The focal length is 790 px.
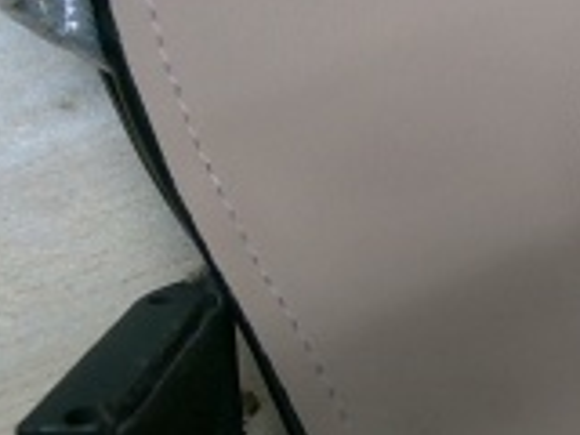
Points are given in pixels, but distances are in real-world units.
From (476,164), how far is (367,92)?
1.9 cm

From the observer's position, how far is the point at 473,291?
0.368ft

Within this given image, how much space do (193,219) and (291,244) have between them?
14 mm

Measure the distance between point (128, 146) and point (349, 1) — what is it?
0.124 ft

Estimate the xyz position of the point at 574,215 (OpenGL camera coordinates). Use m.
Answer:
(0.042, 0.000, -0.112)

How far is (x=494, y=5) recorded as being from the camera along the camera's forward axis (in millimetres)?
113

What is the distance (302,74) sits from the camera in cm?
11.4

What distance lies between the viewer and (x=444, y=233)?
0.113 m

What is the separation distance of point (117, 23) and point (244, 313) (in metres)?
0.043

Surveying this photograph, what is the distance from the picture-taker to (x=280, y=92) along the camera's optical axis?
114mm

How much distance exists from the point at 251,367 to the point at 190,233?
2.2cm

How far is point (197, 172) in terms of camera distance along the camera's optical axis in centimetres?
11.3

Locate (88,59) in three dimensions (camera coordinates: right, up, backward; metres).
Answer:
(-0.027, 0.021, -0.116)

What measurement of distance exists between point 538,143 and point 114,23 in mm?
61

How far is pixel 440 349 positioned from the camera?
0.367 ft

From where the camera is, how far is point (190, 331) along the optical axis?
0.085 meters

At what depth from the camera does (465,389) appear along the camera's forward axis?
0.111m

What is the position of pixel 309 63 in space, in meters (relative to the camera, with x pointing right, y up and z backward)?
(0.003, 0.022, -0.114)
